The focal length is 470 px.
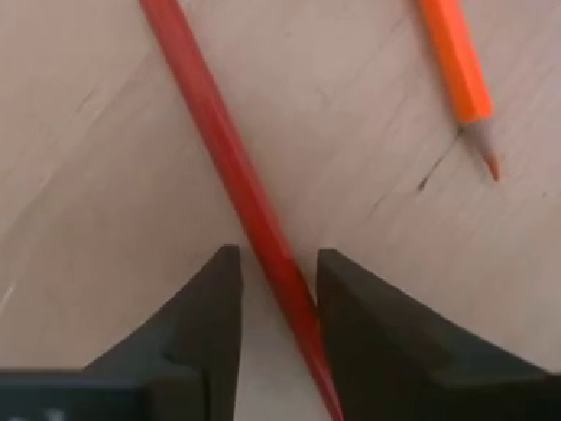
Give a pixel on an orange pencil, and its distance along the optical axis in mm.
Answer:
(444,38), 91 mm

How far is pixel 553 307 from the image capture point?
109 millimetres

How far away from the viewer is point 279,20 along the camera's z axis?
0.088 meters

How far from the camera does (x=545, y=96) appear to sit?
9.9cm

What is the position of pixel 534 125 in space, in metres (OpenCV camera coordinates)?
(0.051, -0.017, 0.100)

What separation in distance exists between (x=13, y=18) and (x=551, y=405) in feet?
0.318

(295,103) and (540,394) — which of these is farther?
(295,103)

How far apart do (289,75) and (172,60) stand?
0.023m

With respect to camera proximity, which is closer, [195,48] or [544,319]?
[195,48]

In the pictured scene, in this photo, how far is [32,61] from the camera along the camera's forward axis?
8.3 cm

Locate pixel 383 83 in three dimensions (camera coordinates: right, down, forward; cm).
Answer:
(2.0, -2.5, 9.4)

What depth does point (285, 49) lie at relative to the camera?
8.9cm

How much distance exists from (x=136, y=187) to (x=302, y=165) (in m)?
0.033

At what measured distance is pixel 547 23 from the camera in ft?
0.315

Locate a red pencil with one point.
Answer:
(224, 138)

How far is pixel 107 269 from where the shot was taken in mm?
93

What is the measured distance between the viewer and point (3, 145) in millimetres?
85

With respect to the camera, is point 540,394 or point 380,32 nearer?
point 540,394
